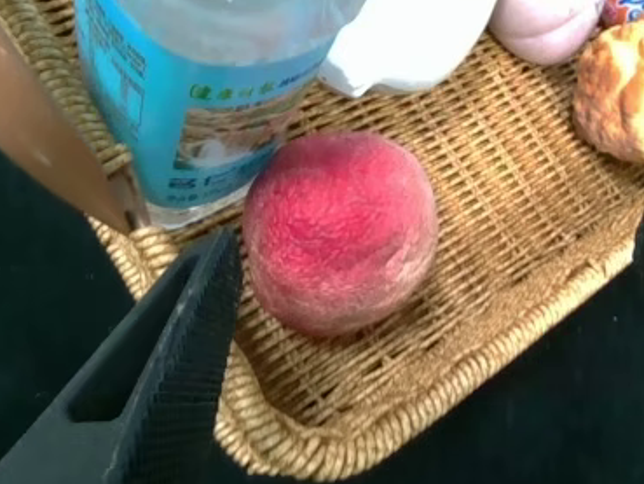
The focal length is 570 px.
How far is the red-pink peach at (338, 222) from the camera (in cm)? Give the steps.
Actual size ≈ 6.6 cm
Edge pixels: (316, 134), (364, 325)
Size in the image = √((364 - 316)² + (325 - 134)²) = 197 px
Distance from the camera = focal length · actual size / size in the image = 570 · 6.6 / 197 = 19.1 cm
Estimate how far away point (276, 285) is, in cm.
18.2
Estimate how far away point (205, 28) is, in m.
0.112
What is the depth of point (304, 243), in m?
0.178
